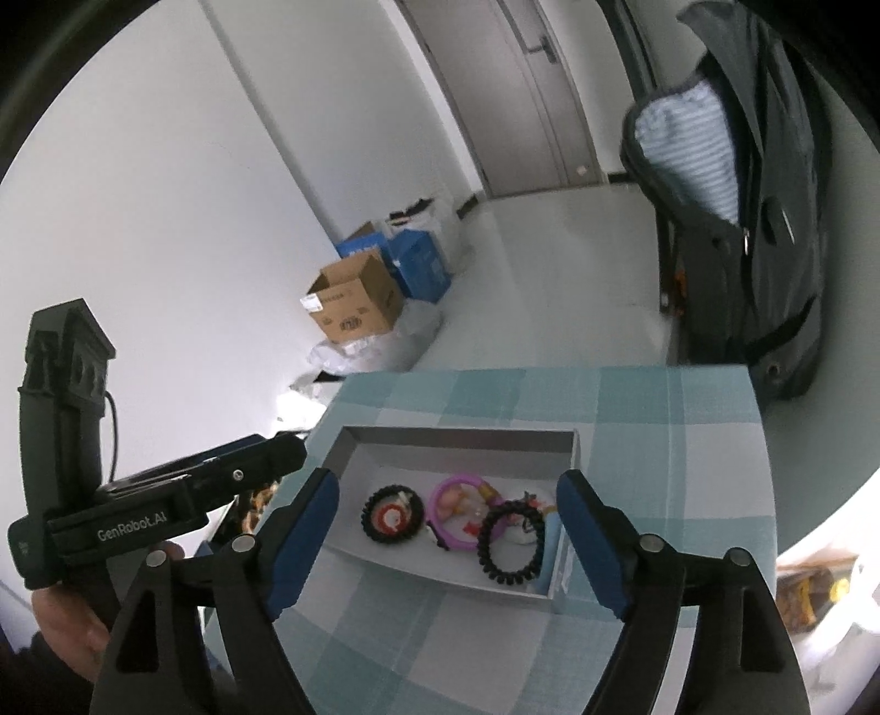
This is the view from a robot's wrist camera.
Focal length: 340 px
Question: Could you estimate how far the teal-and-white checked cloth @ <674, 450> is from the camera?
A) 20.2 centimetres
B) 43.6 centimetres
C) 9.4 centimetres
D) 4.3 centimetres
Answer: A)

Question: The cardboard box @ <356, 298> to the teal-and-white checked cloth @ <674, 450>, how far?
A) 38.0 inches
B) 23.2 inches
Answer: A)

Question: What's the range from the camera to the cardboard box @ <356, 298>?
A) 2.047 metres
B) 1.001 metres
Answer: B)

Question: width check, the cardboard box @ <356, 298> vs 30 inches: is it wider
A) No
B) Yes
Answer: A)

